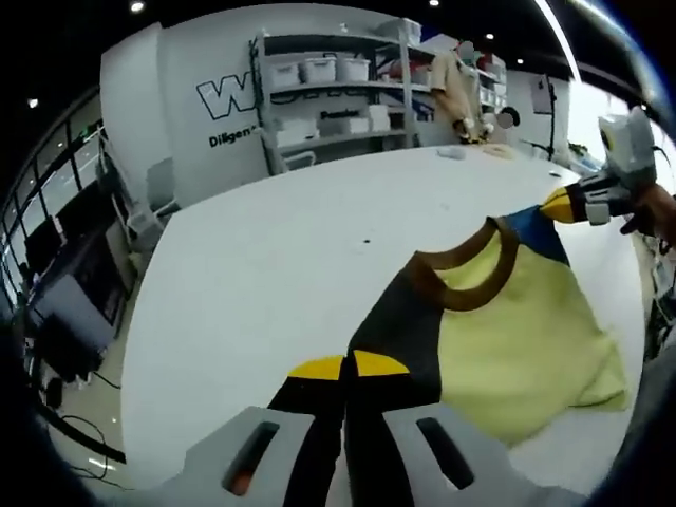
Question: Along the viewing direction, how far away is the white table near (285, 264)? Give it in m. Round it. Use a full sentence.
Answer: In this image, the depth of the white table near (285, 264) is roughly 0.36 metres.

Question: How far away does the person near (465, 90) sit from the point where this was shot? Give it in m. Round it. Use a full sentence.
Answer: The distance from the camera to the person near (465, 90) comes out to 1.02 metres.

Question: What is the depth value of the spot at (223, 138)? Give it in m. Round it. Use a full sentence.
Answer: The distance between the lens and the spot at (223, 138) is 1.86 metres.

Question: How far apart are the spot at (371, 290) and the spot at (223, 138) in real space, point to point? Give it in m. Round it. Use a full sentence.
Answer: In the real scene, the spot at (371, 290) and the spot at (223, 138) are separated by 2.37 metres, point to point.

Question: What distance separates the spot at (222, 369) from the camera? Give it in m. Round it. Use a full sentence.
Answer: Seen from the camera, the spot at (222, 369) lies at a depth of 0.21 metres.

Question: What distance separates the person near (465, 90) from the white table near (285, 264)? Give it in m. Round it. Use a full sentence.
Answer: The person near (465, 90) and the white table near (285, 264) sit about 1.57 metres from each other.

Question: Compared with the spot at (248, 379), is the spot at (492, 90) farther from the camera? True or false?
Answer: True.

Question: In this picture, how far from the camera is the spot at (371, 290)? Give it in m. Round it. Use a full sentence.
Answer: From the viewpoint of this photo, the spot at (371, 290) is 0.30 metres away.

